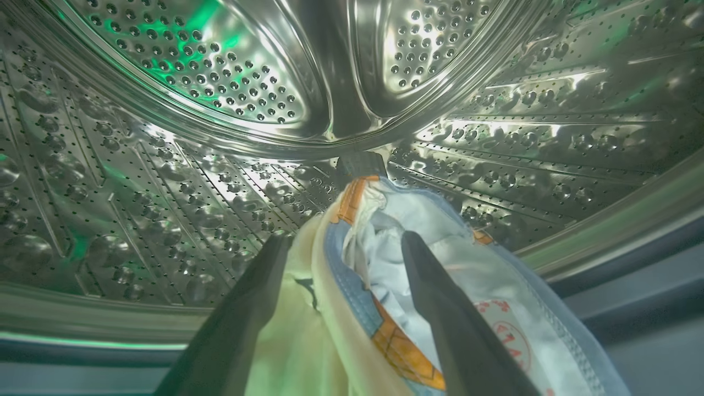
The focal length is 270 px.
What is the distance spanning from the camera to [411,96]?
0.329 m

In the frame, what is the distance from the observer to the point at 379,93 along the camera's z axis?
12.57 inches

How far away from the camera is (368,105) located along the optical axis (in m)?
0.329

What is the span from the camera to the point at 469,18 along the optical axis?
0.870 feet

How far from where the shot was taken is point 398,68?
0.301 m

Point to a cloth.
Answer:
(379,264)

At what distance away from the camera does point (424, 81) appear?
0.315m

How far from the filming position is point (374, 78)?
0.994 feet

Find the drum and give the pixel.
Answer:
[165, 181]
